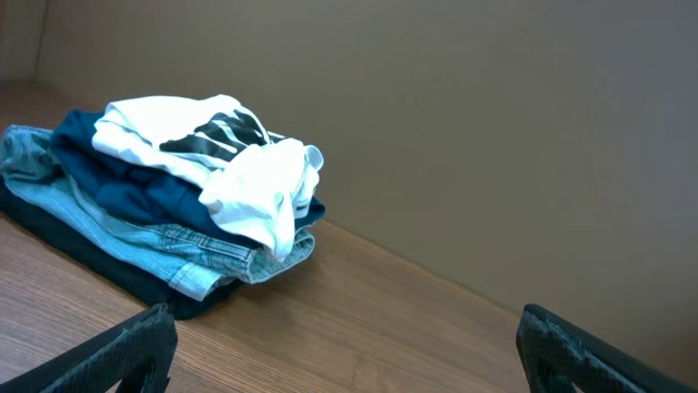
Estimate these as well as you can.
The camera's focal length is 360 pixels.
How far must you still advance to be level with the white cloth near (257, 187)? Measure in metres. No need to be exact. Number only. 0.23
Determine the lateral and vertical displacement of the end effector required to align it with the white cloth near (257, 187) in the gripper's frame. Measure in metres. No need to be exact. 0.09 left; 0.06 down
